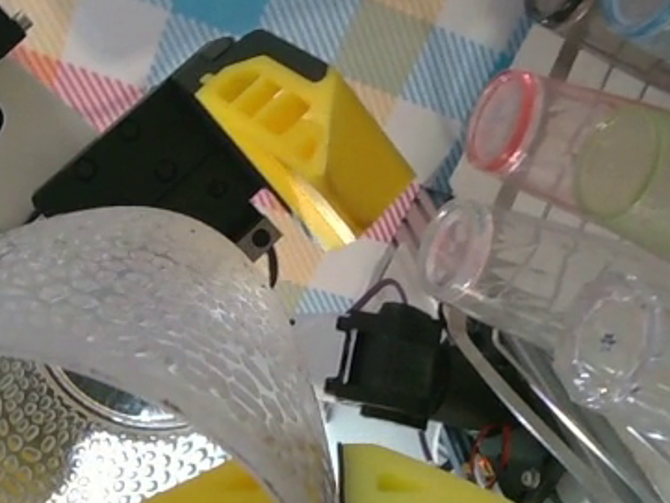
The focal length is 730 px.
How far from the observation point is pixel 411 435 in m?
0.700

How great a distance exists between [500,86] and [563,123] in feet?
0.173

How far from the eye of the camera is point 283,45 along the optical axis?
178mm

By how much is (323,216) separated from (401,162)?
0.022m

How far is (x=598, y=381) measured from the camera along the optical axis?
0.357 metres

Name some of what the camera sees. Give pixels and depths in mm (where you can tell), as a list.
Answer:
- clear cup [618,336]
- pink-rimmed cup [507,123]: 393 mm

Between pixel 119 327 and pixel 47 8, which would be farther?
pixel 47 8

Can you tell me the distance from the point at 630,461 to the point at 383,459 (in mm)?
442

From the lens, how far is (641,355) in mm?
343

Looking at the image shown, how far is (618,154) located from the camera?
333 mm

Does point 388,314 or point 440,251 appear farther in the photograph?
point 388,314

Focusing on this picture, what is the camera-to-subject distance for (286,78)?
168mm

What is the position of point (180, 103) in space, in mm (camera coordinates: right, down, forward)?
(-43, -41, 200)

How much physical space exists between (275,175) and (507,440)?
0.456 meters

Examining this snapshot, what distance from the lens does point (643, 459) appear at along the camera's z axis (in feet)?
1.524

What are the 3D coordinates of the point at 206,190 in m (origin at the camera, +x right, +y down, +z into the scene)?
(-0.037, -0.018, 0.211)

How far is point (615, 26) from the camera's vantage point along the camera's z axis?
12.76 inches

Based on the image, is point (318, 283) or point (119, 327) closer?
point (119, 327)
